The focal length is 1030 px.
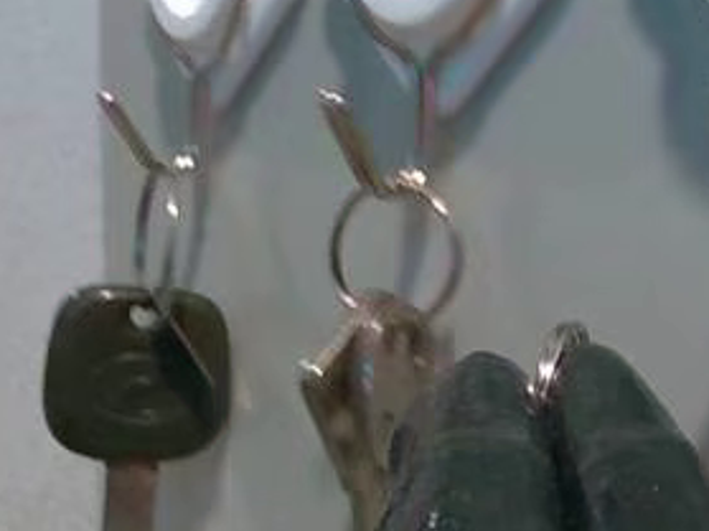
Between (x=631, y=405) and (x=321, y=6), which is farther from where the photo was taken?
(x=321, y=6)

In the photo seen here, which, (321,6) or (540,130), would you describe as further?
(321,6)

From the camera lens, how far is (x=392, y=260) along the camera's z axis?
16.3 cm

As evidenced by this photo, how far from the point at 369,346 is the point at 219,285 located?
6.2cm

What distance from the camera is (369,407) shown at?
15.3 centimetres

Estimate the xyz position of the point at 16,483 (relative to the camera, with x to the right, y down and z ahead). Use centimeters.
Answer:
(-9.4, 6.1, 29.3)

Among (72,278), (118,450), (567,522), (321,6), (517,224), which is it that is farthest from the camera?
(72,278)

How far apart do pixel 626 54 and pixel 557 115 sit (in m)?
0.013

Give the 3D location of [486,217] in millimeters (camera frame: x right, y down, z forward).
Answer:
(19, -7, 147)

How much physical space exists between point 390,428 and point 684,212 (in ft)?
0.189

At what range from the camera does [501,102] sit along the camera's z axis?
0.145 metres

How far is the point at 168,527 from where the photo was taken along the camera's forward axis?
224 mm

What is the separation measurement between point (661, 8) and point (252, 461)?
115mm

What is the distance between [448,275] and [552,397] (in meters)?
0.059

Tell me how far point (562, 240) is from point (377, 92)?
0.145 feet

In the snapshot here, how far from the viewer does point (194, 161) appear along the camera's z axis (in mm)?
209

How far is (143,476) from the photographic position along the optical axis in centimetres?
22.1

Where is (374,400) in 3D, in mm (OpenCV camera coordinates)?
(3, 20, 153)

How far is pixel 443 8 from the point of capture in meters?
0.151

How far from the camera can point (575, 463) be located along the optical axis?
76mm

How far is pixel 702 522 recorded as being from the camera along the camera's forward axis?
66 millimetres

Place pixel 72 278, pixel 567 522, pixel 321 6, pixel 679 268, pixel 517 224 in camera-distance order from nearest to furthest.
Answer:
1. pixel 567 522
2. pixel 679 268
3. pixel 517 224
4. pixel 321 6
5. pixel 72 278

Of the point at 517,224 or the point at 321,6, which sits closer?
the point at 517,224
